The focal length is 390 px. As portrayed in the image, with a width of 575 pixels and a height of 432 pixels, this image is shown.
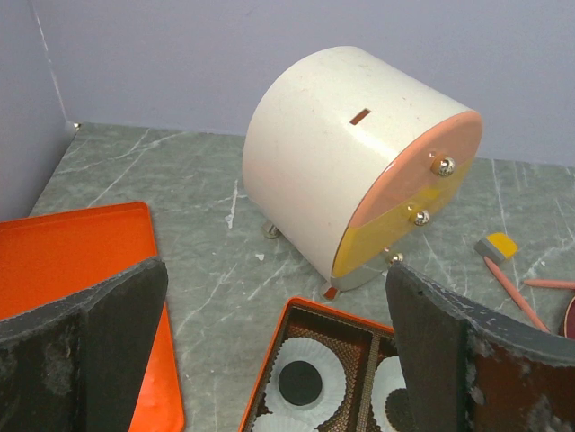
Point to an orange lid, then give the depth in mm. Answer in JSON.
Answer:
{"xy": [56, 261], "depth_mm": 492}

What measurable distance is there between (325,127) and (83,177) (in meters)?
0.417

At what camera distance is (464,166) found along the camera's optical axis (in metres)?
0.446

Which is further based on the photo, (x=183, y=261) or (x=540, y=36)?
(x=540, y=36)

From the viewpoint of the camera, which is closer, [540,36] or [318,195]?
[318,195]

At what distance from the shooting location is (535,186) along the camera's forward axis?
0.723 m

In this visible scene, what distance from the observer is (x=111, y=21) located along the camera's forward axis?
581 mm

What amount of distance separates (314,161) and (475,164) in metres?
0.503

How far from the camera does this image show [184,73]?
0.639 metres

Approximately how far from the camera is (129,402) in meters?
0.117

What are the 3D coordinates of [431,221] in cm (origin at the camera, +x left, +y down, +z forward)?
(-23.2, 0.9, 62.2)

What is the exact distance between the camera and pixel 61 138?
67.2cm

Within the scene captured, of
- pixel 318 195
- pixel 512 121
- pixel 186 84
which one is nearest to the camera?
pixel 318 195

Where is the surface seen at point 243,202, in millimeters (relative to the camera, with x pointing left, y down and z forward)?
(67, -20, 603)

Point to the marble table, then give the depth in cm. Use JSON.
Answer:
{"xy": [181, 180], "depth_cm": 61.9}

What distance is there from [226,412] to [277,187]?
0.792 ft

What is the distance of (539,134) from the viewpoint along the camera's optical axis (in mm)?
729

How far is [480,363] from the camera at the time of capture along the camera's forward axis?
7.6cm

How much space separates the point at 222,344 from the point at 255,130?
24.5 centimetres
